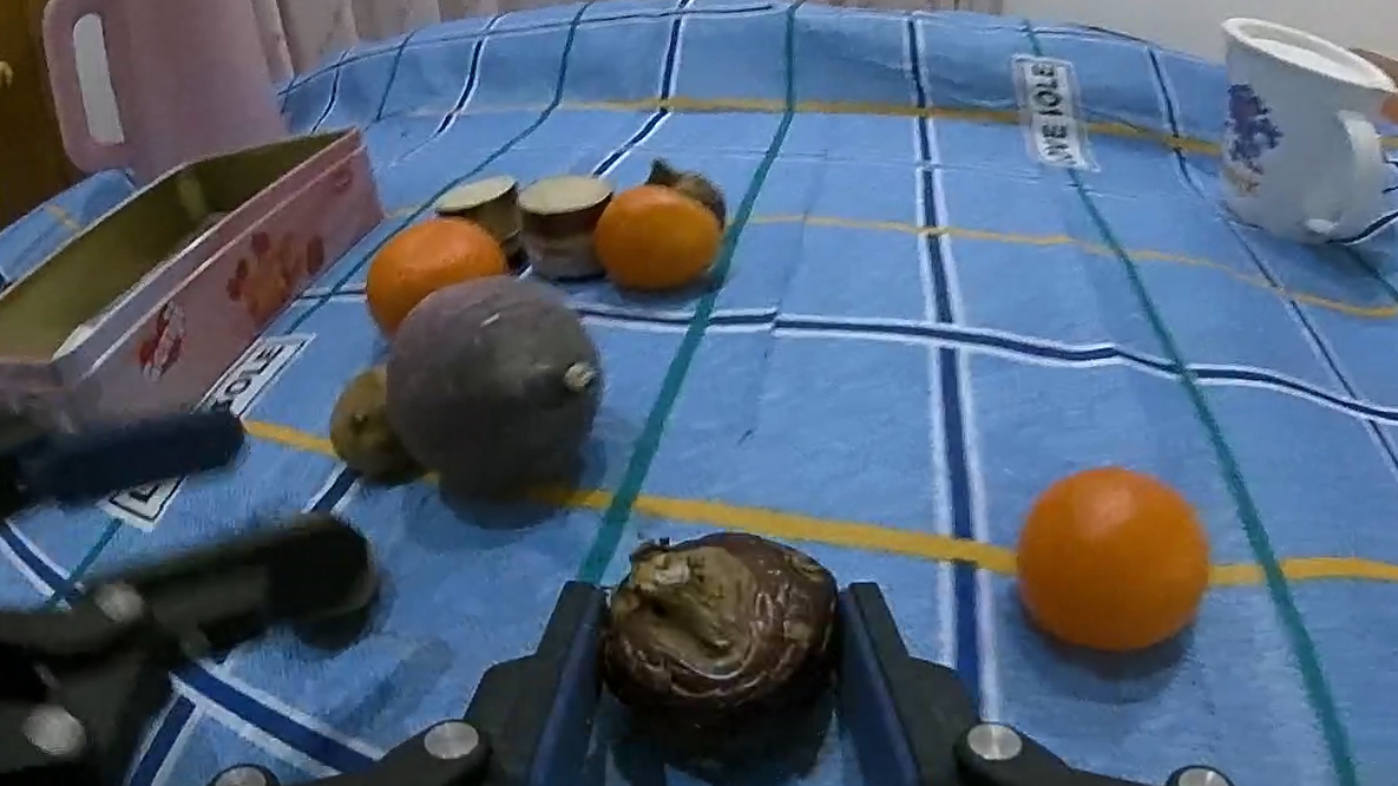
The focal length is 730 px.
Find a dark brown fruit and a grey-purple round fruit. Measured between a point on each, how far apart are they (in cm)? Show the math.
Dark brown fruit: at (722, 648), depth ≈ 10.2 cm
Grey-purple round fruit: at (492, 385), depth ≈ 14.4 cm
Difference in the image plane ≈ 6.2 cm
Depth difference = 14.4 - 10.2 = 4.2 cm
Distance = √(difference in the image plane² + depth difference²) = √(6.2² + 4.2²) = 7.5 cm
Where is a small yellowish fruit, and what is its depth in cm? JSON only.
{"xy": [368, 424], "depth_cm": 16.6}
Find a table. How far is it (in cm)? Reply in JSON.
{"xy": [1169, 718], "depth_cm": 10.7}
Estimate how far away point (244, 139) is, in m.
0.451
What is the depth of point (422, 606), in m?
0.141
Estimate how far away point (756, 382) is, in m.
0.195
